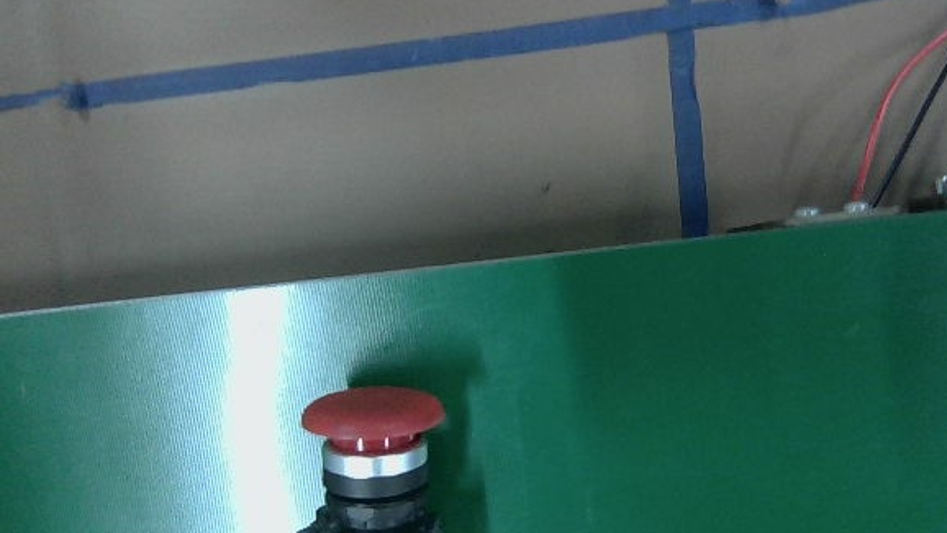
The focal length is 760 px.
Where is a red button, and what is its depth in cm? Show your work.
Pixel: (372, 420)
Opposite edges: (302, 420), (441, 420)
Apparent span = 441 - 302 = 139 px
True span ~ 3.9 cm
Distance = focal length * true span / apparent span = 760 * 3.9 / 139 = 21.3 cm
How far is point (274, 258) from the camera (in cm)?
30.3
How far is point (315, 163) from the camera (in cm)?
29.9
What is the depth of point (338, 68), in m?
0.295
